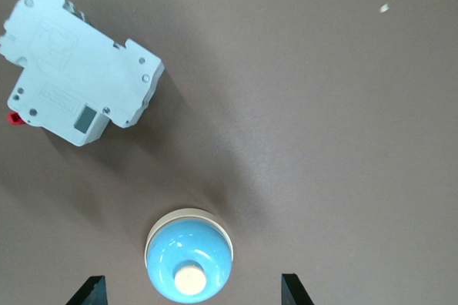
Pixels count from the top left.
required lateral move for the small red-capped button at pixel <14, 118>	Left
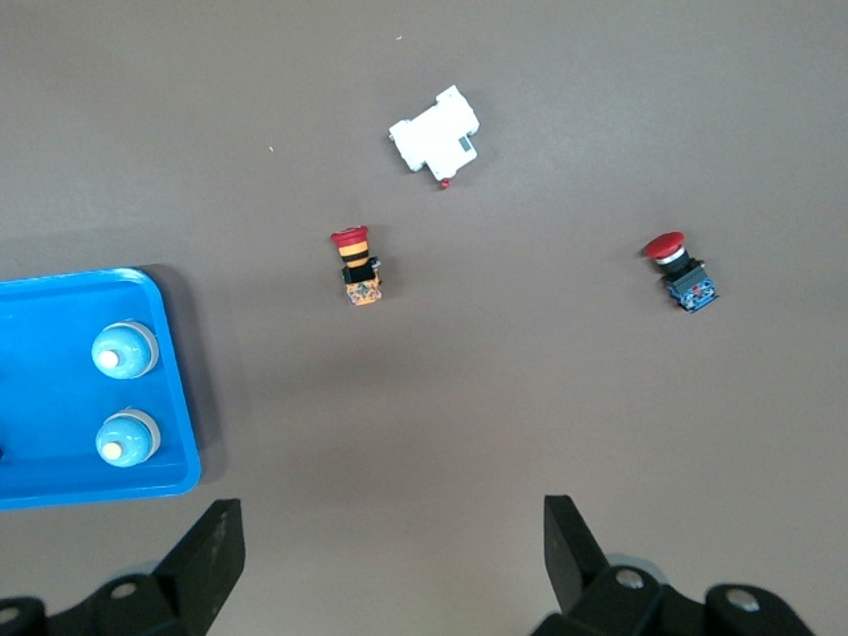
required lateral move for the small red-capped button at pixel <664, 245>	Right
